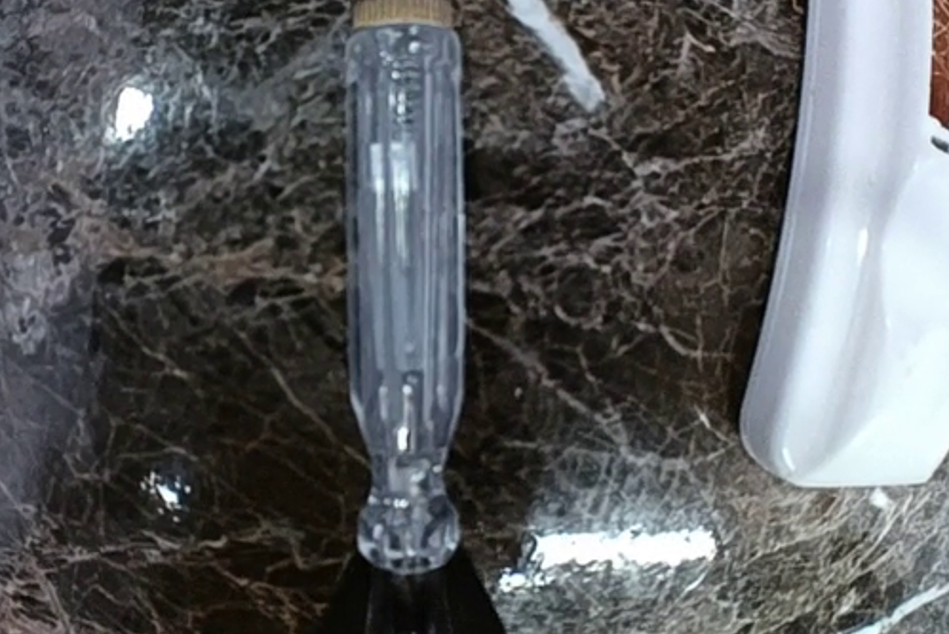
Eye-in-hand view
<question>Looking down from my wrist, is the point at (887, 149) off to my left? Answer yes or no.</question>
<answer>no</answer>
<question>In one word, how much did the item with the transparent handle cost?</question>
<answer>Unknown</answer>
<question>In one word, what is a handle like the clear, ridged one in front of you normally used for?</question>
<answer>Gripping</answer>
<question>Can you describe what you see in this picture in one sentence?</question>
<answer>A screwdriver-like tool with a clear, ridged handle lies on a shiny dark brown marbled surface, with part of a glossy white object at the right and a dark shape at the bottom edge.</answer>
